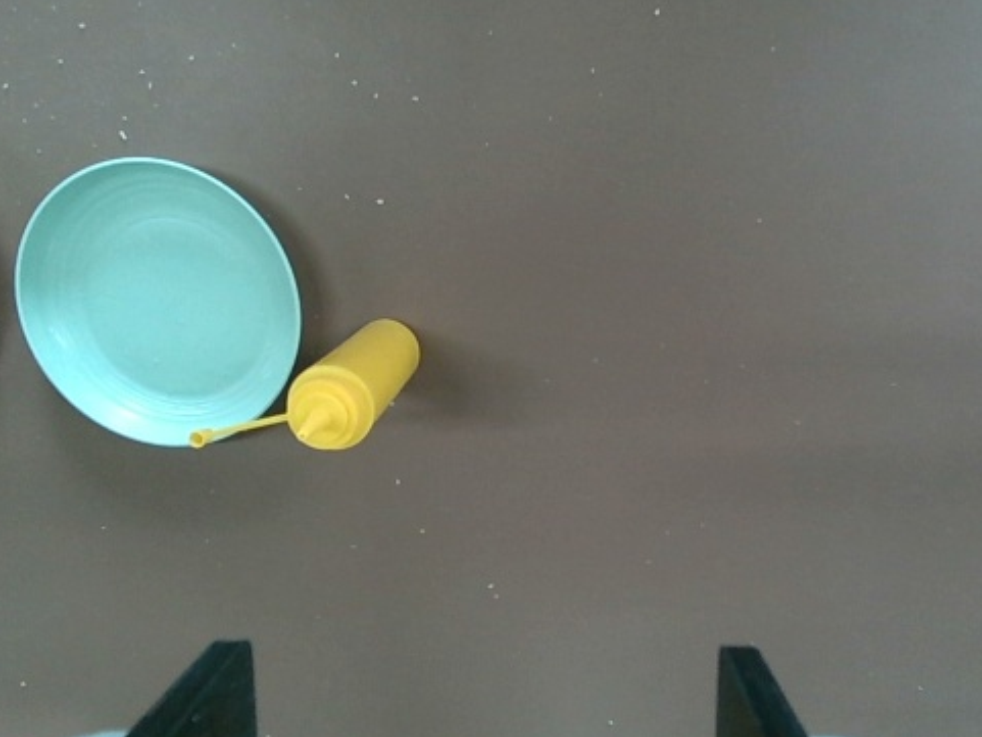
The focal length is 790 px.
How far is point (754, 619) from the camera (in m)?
0.600
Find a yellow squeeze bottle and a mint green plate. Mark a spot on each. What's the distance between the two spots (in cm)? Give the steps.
Yellow squeeze bottle: at (339, 395), depth ≈ 41.1 cm
Mint green plate: at (158, 301), depth ≈ 55.4 cm
Offset in the image plane ≈ 17.8 cm
Depth offset = 55.4 - 41.1 = 14.3 cm
Total distance = sqrt(offset in the image plane^2 + depth offset^2) = sqrt(17.8^2 + 14.3^2) = 22.8 cm
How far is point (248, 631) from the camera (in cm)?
62.6
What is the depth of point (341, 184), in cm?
53.0
